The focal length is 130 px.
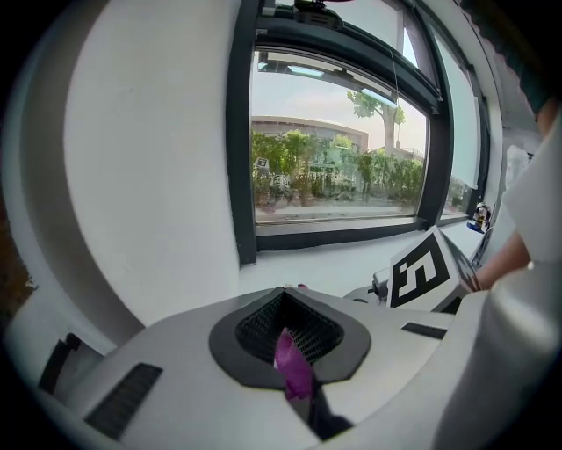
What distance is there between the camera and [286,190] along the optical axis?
42.9cm

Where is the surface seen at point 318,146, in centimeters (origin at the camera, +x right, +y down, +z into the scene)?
(11.5, -25.4, 39.0)

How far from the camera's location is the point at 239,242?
301mm

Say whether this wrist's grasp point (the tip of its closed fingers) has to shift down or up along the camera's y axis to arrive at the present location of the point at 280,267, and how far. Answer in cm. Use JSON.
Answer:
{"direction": "down", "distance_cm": 5.8}

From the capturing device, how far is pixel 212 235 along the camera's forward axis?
164 millimetres

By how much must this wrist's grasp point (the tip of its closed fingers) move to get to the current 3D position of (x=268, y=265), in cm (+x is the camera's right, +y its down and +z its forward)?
(-4.6, 5.5, 22.2)

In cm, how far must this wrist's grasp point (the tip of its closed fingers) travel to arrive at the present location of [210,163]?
17.4

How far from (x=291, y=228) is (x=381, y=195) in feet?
1.45

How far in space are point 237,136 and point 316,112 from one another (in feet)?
0.97

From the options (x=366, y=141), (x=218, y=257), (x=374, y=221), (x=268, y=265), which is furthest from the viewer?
(x=374, y=221)

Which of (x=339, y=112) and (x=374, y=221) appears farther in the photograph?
(x=374, y=221)

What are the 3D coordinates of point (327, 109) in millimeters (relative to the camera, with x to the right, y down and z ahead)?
(145, -372, 340)

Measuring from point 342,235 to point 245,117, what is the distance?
0.41 m

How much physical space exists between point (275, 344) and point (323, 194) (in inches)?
17.69

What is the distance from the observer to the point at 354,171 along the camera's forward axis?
17.45 inches

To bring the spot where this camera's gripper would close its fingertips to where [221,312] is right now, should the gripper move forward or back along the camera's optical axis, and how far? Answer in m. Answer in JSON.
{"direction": "back", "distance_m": 0.045}

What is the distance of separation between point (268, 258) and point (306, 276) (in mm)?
113

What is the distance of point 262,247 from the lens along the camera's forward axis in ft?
1.23

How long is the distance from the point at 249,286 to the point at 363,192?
523mm

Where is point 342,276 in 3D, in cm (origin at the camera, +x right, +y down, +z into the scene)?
(14.6, 13.0, 30.0)

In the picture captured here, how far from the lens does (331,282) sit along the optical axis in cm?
28.3

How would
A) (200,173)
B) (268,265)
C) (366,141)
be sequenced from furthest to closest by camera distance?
(366,141) > (268,265) > (200,173)

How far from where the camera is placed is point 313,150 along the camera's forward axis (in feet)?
1.29

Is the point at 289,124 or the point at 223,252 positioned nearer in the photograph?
the point at 223,252

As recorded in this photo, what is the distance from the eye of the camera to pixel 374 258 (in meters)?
0.35

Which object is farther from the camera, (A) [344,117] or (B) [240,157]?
(A) [344,117]

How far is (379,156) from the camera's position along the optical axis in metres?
0.43
